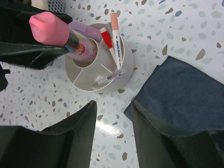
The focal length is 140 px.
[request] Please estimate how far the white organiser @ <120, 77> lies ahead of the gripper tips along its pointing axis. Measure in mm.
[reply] 114 millimetres
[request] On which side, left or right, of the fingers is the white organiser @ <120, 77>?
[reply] right
